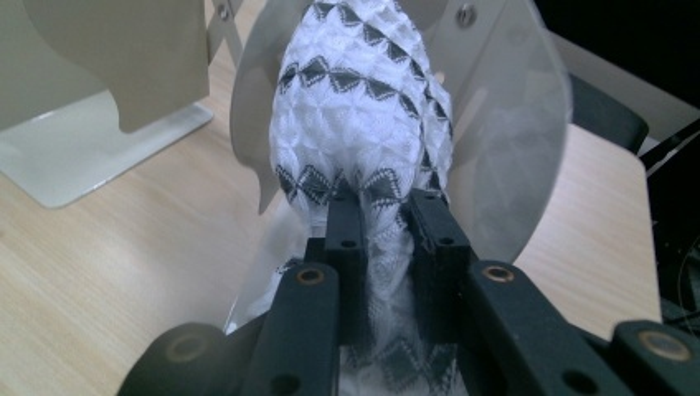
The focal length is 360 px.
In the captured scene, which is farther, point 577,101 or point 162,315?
point 577,101

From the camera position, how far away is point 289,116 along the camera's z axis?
0.11m

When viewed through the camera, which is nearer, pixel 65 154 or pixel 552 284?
pixel 65 154

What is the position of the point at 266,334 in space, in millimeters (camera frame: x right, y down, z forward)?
(-13, 21, 55)

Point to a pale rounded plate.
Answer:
[504, 124]

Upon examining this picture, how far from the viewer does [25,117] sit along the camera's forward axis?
257mm

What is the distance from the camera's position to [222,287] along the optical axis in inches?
8.43

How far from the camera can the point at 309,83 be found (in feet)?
0.35

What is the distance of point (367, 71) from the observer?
109 millimetres

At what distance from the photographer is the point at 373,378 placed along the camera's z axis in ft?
0.27

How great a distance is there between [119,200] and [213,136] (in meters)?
0.09

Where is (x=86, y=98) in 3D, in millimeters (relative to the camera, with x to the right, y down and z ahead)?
(-211, -80, 286)

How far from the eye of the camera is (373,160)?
9.6cm

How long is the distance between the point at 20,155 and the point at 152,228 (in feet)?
0.35

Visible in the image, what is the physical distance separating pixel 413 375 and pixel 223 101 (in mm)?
300

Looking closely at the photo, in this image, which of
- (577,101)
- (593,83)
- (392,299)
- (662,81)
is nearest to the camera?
(392,299)

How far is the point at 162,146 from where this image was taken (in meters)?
0.27

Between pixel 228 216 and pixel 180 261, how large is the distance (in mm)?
43
